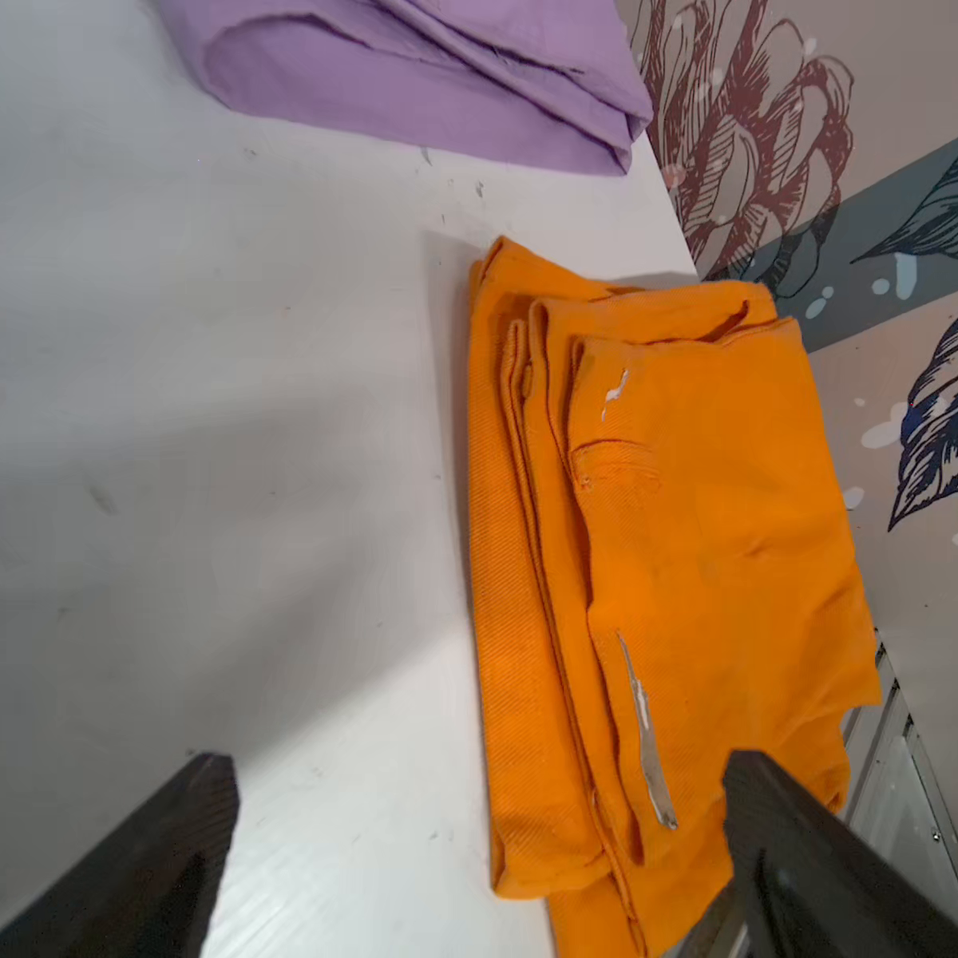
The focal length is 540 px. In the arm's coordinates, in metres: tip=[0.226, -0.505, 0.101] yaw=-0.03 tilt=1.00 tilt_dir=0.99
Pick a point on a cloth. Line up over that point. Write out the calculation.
Cloth: at (510, 81)
Spot straight below the gripper: (305, 731)
Gap right in the image ≈ 0.063 m
Gap up in the image ≈ 0.270 m
Image right, in the arm's axes = (cos(yaw), sin(yaw)) = (cos(-0.03), sin(-0.03)) = (1.000, -0.030)
Image up, in the arm's axes = (-sin(yaw), cos(yaw)) = (0.030, 1.000)
Move = gap right × image right + gap up × image up = 0.063 × (1.000, -0.030) + 0.270 × (0.030, 1.000) = (0.071, 0.268) m
Target = tip + move = (0.226, -0.505) + (0.071, 0.268) = (0.297, -0.237) m
Length of the move = √(0.071² + 0.268²) = 0.277 m
Lined up before the move (within 0.02 m)? 0.277 ≥ 0.02, so no
